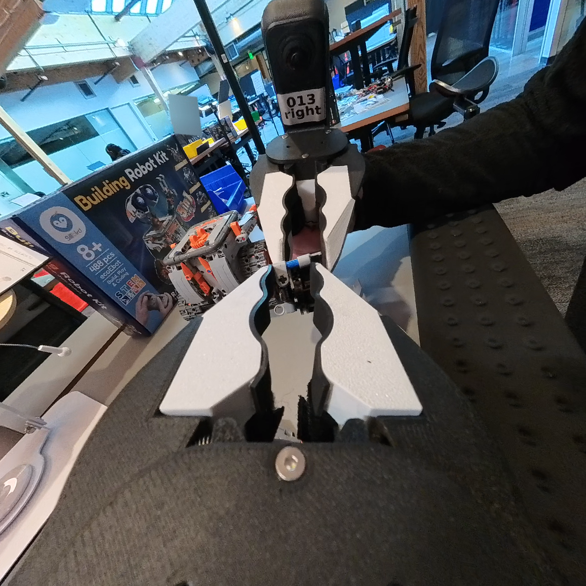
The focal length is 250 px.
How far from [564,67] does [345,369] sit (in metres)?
0.386

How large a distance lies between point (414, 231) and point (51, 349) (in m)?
0.436

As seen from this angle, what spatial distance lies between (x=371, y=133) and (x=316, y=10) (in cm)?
174.9

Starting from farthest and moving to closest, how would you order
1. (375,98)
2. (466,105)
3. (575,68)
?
(375,98), (466,105), (575,68)

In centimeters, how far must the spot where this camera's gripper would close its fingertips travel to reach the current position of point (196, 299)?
22.7

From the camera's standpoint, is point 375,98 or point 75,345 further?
point 375,98

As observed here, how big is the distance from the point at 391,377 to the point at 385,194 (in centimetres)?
28.2

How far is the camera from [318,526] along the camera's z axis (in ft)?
0.136

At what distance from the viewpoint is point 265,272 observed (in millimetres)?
123

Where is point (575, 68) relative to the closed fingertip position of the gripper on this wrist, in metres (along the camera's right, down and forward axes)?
(0.265, -0.195, 0.079)

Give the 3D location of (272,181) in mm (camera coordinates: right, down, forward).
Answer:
(-17, -91, 200)

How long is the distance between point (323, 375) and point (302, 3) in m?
0.220

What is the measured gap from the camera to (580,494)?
123 mm

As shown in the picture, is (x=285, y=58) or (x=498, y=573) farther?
(x=285, y=58)

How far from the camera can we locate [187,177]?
500 millimetres

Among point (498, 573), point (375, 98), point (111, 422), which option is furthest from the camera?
point (375, 98)

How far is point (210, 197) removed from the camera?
0.561m

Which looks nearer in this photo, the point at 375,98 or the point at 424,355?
the point at 424,355

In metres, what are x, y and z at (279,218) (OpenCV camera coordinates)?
(-0.010, -0.054, 0.176)

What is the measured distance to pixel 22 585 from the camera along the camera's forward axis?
0.038 m

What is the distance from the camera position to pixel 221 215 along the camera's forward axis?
0.351 m

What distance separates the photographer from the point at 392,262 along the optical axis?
323 millimetres

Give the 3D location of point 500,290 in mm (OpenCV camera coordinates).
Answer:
(183, -3, 217)

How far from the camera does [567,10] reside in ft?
8.432

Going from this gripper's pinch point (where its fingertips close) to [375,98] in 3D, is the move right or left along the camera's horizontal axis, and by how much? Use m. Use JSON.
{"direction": "right", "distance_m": 0.542}

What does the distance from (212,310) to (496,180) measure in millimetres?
352

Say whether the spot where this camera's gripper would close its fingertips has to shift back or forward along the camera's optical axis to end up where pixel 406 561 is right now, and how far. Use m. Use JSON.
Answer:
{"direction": "back", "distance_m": 0.114}
